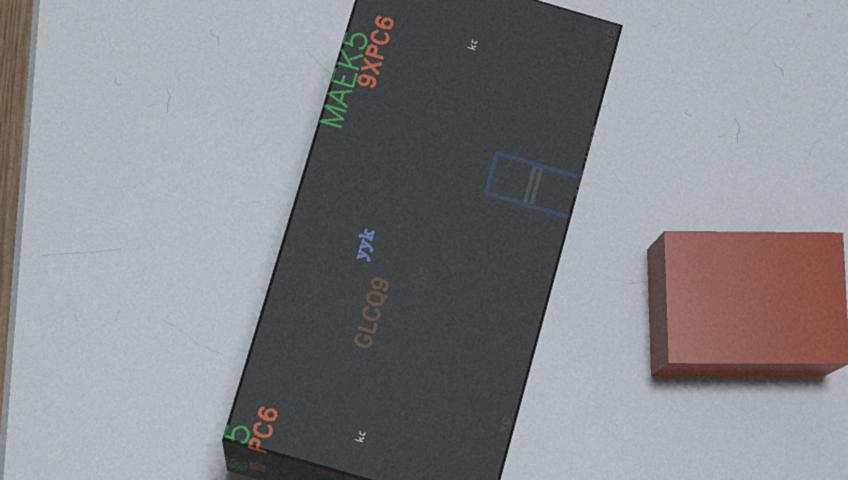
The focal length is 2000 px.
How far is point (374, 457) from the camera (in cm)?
45.5
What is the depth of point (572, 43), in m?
0.479
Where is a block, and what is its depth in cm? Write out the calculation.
Location: (747, 303)
Edges: (747, 232), (747, 375)
Apparent span = 375 - 232 = 143 px
True span ≈ 3.9 cm
Distance = focal length · true span / apparent span = 2000 · 3.9 / 143 = 54.5 cm
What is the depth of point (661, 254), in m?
0.530
